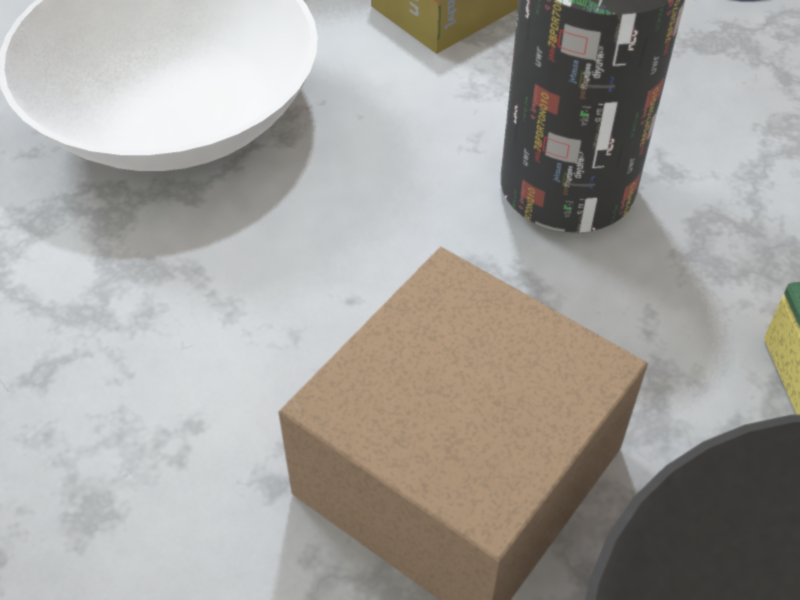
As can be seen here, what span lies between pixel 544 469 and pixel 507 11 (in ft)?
1.07

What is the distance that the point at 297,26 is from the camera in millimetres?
530

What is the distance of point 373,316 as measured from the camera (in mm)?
385

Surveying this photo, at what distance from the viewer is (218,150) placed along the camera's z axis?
18.77 inches

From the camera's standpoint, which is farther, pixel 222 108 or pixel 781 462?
pixel 222 108

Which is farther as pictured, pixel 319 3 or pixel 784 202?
pixel 319 3

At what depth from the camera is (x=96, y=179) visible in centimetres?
51.3

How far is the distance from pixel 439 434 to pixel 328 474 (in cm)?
4.4

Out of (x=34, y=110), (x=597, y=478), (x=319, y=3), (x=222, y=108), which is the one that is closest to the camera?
(x=597, y=478)

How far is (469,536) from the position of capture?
33.1 centimetres

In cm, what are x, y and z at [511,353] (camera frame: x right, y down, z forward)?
(3.9, 1.9, 37.5)

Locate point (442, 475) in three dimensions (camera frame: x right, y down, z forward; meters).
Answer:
(0.014, 0.057, 0.345)

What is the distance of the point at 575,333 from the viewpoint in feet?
1.25

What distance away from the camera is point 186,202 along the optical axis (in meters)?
0.50

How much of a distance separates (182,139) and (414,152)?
0.11m

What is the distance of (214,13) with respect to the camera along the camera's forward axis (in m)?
0.56

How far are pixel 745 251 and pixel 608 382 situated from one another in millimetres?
153
